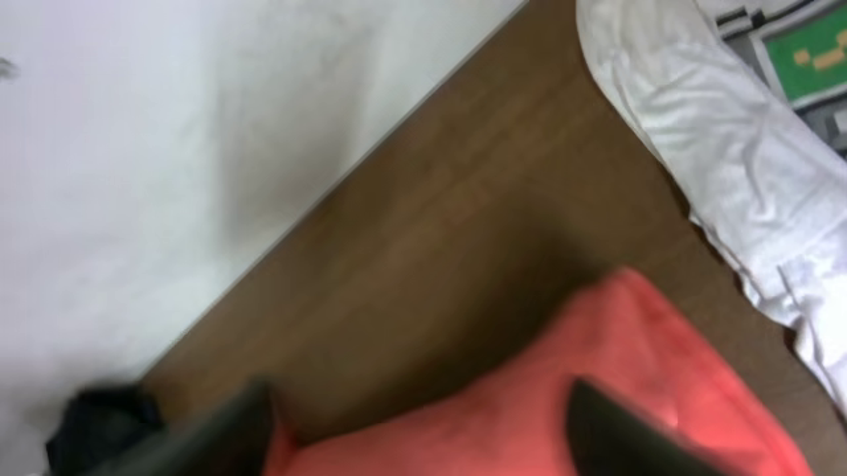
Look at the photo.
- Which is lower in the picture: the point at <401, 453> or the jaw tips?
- the point at <401, 453>
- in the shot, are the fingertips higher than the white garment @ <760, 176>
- nope
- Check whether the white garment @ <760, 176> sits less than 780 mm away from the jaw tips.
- yep
